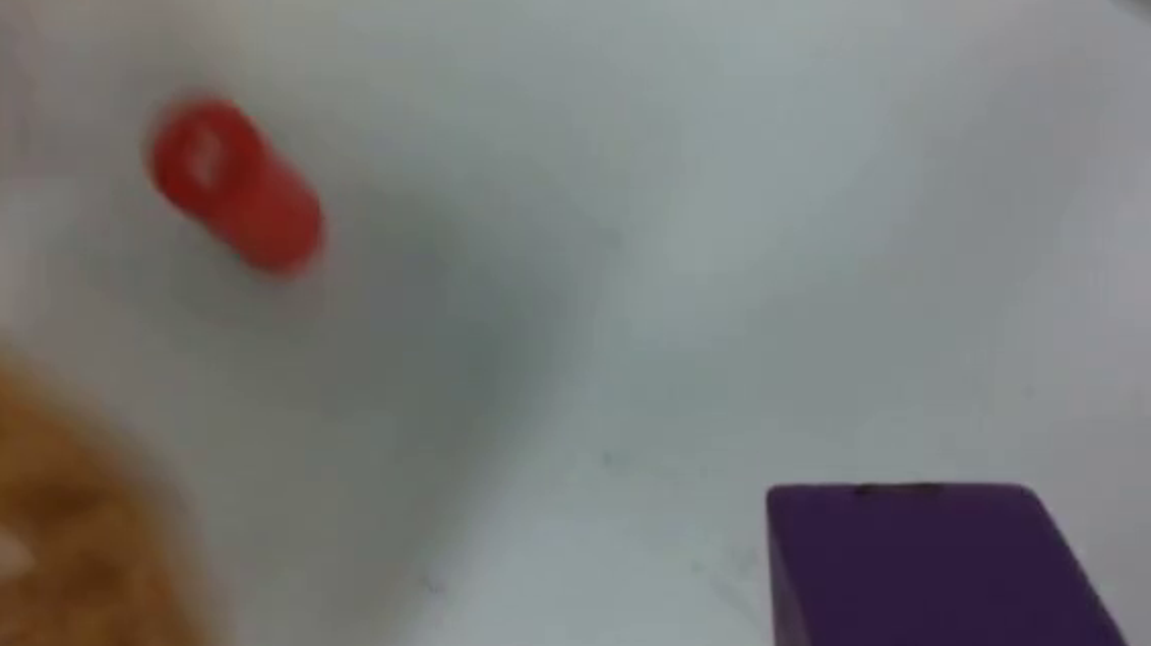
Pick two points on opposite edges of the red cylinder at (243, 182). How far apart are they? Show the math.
Physical size ≈ 2.7 cm
Edges: (204, 222), (273, 153)
Size in the image = sqrt((273 - 204)^2 + (222 - 153)^2) = 98 px
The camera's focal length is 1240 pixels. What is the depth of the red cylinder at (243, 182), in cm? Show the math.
Distance = focal length * physical size / size in the image = 1240 * 2.7 / 98 = 34.2 cm
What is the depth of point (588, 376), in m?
0.39
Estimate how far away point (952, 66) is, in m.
0.40
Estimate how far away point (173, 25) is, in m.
0.42
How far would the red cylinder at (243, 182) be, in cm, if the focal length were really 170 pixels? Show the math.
Distance = focal length * physical size / size in the image = 170 * 2.7 / 98 = 4.7 cm
